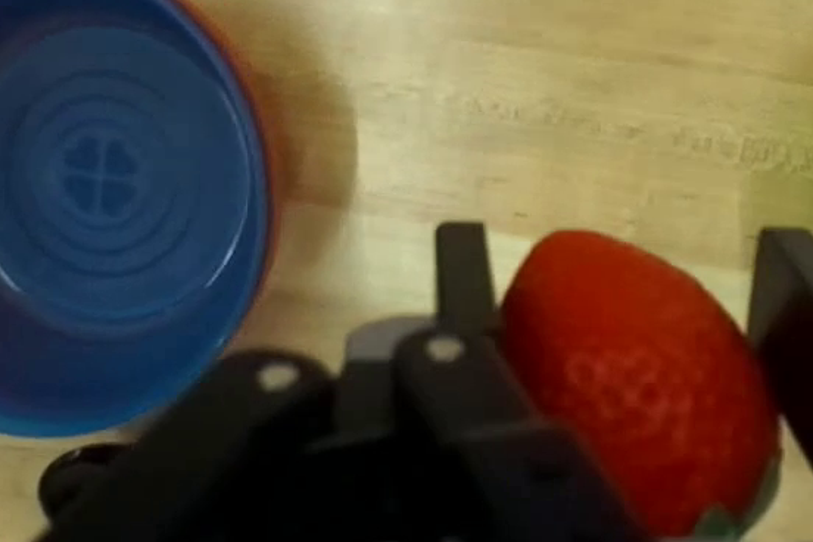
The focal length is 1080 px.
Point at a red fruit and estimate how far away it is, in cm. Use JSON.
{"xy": [622, 342], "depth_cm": 14.8}
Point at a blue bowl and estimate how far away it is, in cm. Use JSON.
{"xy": [40, 202], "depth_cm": 30.5}
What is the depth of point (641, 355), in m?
0.15
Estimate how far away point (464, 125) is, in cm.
30.6
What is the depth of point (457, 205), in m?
0.31
